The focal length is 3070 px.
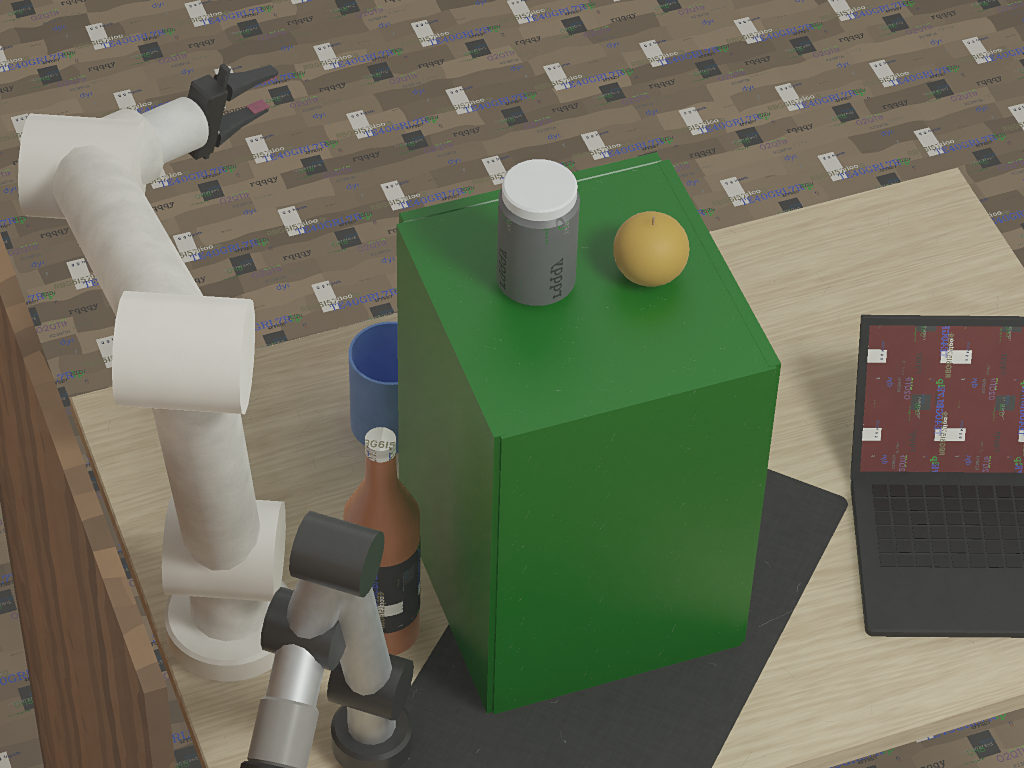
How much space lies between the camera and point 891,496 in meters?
3.291

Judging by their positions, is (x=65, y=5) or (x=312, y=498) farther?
(x=65, y=5)

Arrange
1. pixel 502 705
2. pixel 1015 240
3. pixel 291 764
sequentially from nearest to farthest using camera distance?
pixel 291 764
pixel 502 705
pixel 1015 240

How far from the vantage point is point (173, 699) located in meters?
4.259

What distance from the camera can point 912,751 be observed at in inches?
166.46

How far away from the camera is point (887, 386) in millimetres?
3264

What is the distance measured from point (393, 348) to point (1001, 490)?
2.206 ft

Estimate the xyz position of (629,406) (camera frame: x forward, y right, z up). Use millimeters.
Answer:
(2813, 108, -21)

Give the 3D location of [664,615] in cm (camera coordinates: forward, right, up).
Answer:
(308.2, 15.3, -23.2)

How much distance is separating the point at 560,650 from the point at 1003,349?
23.20 inches

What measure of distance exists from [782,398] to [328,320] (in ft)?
4.799

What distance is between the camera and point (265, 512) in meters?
3.033

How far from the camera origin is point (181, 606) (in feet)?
10.320

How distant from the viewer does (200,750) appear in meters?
3.073

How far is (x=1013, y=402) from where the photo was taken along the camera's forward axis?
3273mm

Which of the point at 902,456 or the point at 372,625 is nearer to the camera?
the point at 372,625

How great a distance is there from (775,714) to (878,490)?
311 mm
